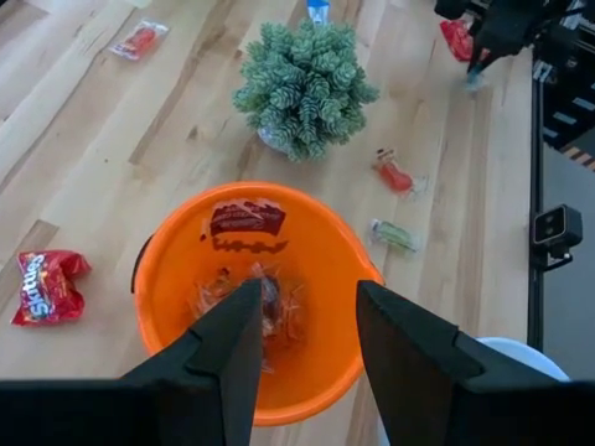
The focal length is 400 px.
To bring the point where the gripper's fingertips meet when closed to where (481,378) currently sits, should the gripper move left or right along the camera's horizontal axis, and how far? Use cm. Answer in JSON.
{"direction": "right", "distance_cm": 2.3}

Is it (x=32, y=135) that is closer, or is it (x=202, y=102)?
(x=32, y=135)

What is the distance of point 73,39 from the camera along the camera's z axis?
0.47 metres

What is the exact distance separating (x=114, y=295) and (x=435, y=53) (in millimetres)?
589

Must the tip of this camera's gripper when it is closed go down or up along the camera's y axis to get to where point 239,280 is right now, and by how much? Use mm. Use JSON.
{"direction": "down", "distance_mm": 34}

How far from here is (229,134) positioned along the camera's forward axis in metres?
0.48

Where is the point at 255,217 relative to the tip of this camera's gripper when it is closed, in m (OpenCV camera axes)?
(-0.038, -0.025, 0.217)

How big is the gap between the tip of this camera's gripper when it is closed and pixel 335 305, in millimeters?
228

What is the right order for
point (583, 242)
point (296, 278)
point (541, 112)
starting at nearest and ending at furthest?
point (296, 278) → point (541, 112) → point (583, 242)

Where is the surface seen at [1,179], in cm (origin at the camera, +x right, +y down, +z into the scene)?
(-29.3, -4.4, 37.9)

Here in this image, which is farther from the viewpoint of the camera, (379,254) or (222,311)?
(379,254)

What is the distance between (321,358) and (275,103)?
0.23 m

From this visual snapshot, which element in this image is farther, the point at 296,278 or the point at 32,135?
the point at 32,135

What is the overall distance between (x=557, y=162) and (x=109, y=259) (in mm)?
2218

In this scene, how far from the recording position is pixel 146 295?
9.53 inches

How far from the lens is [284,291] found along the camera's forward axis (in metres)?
0.38

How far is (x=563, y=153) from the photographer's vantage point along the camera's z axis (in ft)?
6.73

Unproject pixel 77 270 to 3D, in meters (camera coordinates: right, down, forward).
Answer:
(-0.199, 0.043, 0.350)

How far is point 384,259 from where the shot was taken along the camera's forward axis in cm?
46.5

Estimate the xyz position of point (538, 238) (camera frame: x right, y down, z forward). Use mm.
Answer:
(304, 20, 522)

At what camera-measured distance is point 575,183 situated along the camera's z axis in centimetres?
199.6

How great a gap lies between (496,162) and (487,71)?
0.602 feet

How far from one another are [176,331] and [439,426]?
279 mm

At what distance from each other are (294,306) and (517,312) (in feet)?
0.96

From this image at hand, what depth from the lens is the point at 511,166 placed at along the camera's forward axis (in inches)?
23.21

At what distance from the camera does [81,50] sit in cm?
46.7

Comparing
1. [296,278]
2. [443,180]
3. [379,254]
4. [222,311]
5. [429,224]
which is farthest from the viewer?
[443,180]
